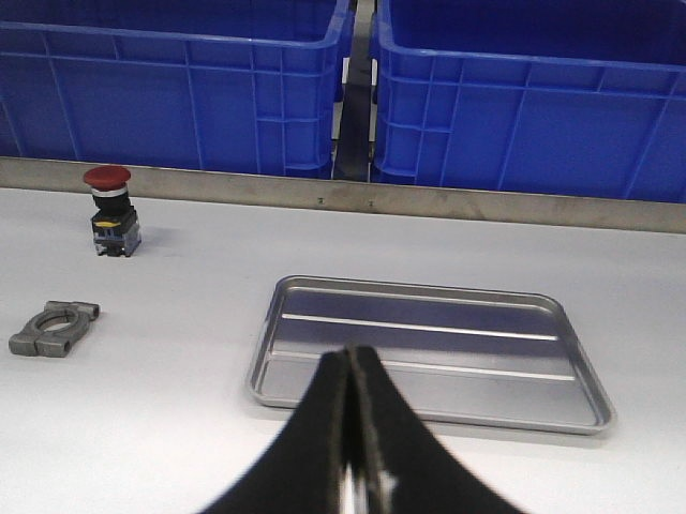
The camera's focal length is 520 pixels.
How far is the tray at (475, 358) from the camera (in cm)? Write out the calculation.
True size ≈ 23.2 cm
Opposite edges: (262, 338), (591, 367)
Apparent size = √((591 − 262)² + (367 − 338)²) = 330 px
Distance = focal length × true size / apparent size = 520 × 23.2 / 330 = 36.6 cm
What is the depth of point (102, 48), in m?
0.492
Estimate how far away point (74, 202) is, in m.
0.559
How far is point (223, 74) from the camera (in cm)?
49.9
